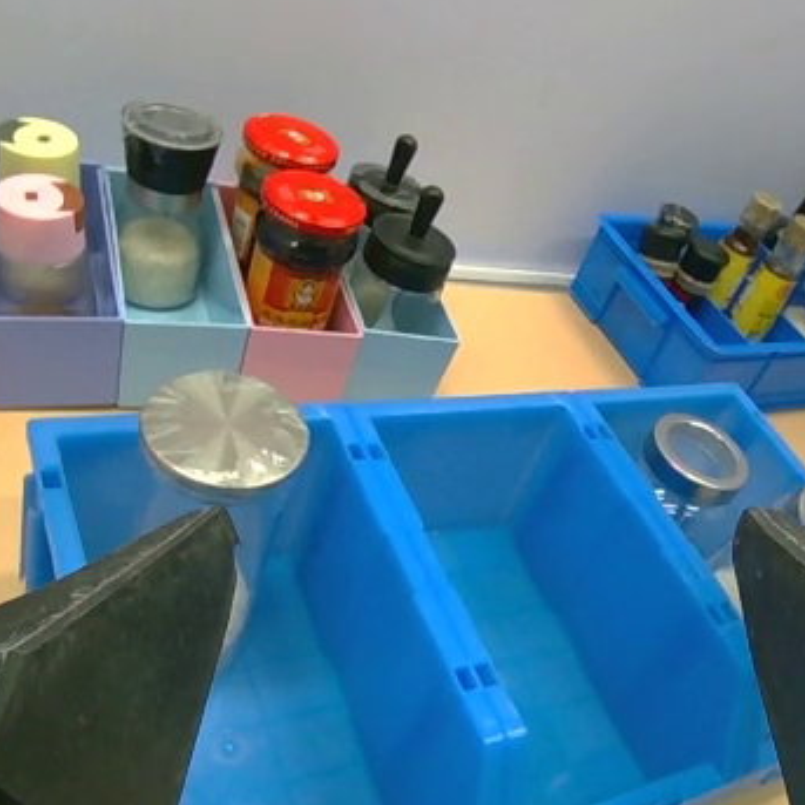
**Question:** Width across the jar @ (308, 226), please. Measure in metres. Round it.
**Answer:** Close to 0.06m.

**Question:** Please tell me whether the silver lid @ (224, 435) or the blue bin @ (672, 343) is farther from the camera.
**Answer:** The more distant is the blue bin.

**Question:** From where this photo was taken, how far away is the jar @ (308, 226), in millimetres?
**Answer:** I'd say 552mm.

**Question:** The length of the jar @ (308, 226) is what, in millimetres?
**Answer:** I make the jar @ (308, 226) about 97mm.

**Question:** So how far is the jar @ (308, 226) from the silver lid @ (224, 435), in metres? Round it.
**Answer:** The distance is about 0.22m.

